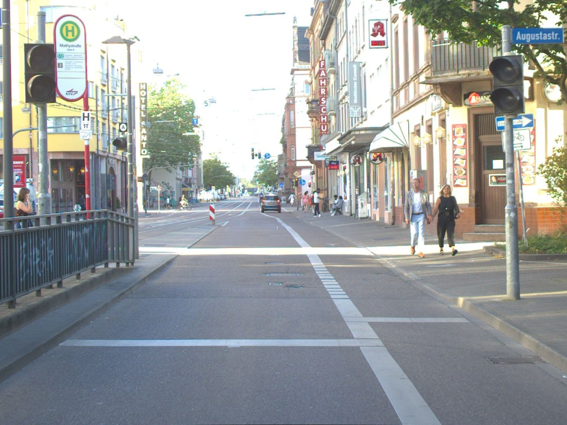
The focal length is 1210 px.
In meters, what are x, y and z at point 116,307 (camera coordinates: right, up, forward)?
(-2.10, -1.19, 15.25)

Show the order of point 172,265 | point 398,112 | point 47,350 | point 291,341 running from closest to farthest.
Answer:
point 47,350 < point 291,341 < point 172,265 < point 398,112

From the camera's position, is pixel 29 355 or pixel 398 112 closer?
pixel 29 355

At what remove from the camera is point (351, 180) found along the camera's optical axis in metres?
78.6

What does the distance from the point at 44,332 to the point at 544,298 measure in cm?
670

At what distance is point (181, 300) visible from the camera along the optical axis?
54.4 ft

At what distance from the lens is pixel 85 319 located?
13182 mm

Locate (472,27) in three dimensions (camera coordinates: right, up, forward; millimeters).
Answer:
(4373, 4249, 28098)

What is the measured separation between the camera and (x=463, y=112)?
32098 millimetres

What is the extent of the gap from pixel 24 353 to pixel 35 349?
0.29 metres

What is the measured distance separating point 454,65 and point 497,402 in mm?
23130

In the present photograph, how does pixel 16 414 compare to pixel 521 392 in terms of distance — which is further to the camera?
pixel 521 392

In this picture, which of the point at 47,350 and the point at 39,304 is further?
the point at 39,304

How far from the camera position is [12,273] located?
12429 mm

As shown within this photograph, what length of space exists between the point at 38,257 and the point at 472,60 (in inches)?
750

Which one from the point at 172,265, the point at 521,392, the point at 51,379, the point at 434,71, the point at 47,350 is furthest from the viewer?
the point at 434,71

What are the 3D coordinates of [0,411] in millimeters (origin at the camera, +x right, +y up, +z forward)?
(-1908, -1334, 8186)

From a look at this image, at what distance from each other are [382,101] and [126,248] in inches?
1378

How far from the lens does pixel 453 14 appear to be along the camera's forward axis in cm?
2552

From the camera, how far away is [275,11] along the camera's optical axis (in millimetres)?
47795

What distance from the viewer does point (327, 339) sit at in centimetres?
1220

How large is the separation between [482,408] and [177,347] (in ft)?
12.8

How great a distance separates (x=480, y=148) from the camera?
31824 millimetres
